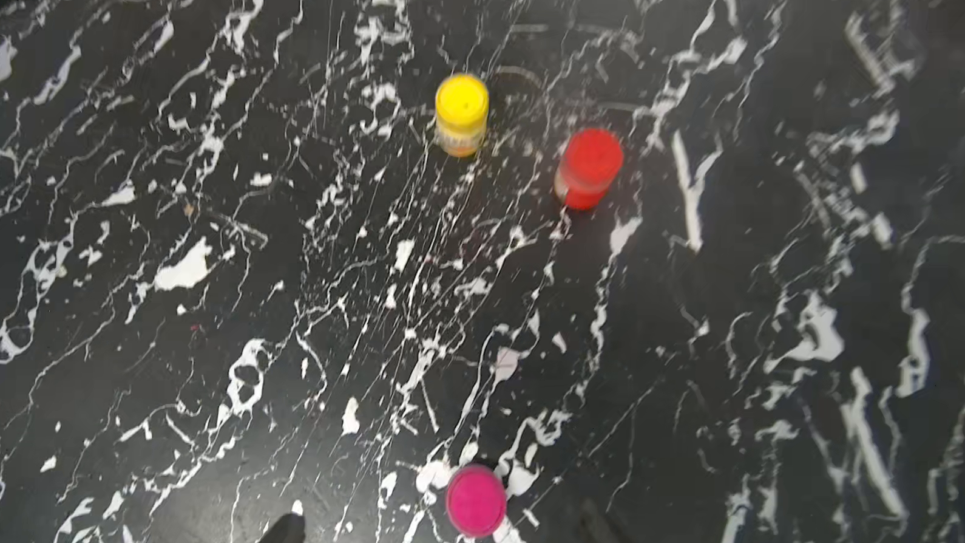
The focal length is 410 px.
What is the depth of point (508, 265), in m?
0.262
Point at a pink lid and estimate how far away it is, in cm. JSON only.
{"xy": [476, 498], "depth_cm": 21.9}
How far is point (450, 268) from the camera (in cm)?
26.2
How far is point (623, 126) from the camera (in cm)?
28.3
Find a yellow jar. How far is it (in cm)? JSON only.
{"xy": [460, 101], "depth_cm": 25.0}
